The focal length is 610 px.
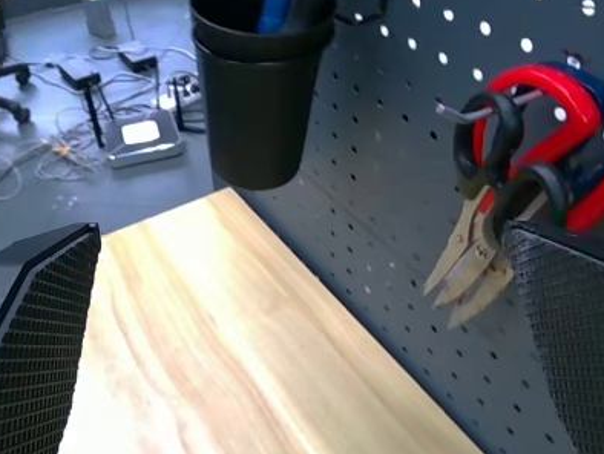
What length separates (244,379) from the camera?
1.540ft

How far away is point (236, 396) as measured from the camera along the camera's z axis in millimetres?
459

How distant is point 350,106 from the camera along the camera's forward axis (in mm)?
400

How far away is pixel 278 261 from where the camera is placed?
57.2 centimetres

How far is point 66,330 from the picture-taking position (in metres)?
0.09

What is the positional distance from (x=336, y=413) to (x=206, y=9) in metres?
0.29

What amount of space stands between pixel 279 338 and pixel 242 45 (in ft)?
0.89

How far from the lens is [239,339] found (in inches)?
19.64

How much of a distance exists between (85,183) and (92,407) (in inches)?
56.95

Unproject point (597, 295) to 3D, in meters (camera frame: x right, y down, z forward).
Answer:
(0.039, 0.009, 0.085)

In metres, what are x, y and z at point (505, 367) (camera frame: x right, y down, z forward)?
(0.119, 0.082, 0.375)

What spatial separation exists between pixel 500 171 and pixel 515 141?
20 millimetres

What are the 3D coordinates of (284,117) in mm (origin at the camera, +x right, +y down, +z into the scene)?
(-10, -62, 337)

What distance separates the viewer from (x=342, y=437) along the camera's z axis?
0.43 meters

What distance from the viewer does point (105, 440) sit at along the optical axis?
1.410 feet

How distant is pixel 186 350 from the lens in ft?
1.61

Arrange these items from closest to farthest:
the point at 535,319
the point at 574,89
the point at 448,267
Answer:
1. the point at 535,319
2. the point at 574,89
3. the point at 448,267

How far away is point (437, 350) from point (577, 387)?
352 millimetres

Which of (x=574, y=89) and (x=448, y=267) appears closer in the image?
(x=574, y=89)

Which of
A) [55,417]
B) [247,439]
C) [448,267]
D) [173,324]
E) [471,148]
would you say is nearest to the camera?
[55,417]

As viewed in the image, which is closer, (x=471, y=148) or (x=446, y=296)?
(x=471, y=148)

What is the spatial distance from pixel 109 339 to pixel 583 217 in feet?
1.28

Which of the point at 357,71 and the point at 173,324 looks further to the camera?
the point at 173,324
